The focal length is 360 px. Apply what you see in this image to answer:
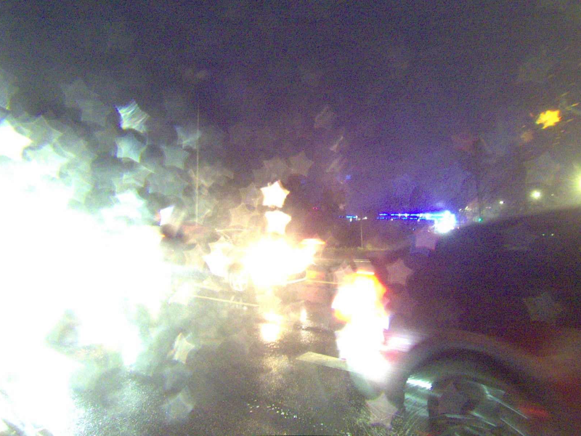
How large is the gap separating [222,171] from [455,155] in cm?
3091

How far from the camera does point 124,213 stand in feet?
176

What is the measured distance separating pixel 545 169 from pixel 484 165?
10.3 m

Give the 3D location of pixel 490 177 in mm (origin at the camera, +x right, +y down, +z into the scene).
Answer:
(15514, -3066, 27731)

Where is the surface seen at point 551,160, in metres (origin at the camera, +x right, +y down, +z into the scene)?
(24.11, -5.14, 32.99)

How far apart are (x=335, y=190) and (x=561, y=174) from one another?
21723 millimetres

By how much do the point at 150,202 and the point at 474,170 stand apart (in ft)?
146

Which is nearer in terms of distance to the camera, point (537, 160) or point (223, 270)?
point (223, 270)

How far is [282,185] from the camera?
43.9 metres

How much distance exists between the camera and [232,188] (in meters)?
49.7

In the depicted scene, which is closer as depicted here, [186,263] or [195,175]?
[186,263]

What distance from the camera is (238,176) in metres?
51.5

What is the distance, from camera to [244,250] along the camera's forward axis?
7946mm

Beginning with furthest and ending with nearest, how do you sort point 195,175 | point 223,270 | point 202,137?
point 195,175 > point 223,270 > point 202,137

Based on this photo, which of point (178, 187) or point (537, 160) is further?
point (178, 187)

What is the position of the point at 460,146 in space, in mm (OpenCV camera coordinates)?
(14603, -5965, 30791)

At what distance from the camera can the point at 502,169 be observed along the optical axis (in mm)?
29501

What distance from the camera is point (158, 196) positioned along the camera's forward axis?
178ft

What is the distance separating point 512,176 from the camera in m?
29.6

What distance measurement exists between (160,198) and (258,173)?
51.3 feet

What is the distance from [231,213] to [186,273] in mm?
40353

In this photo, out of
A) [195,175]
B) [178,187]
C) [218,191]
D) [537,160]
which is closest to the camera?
[195,175]

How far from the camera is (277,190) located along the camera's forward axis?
144ft
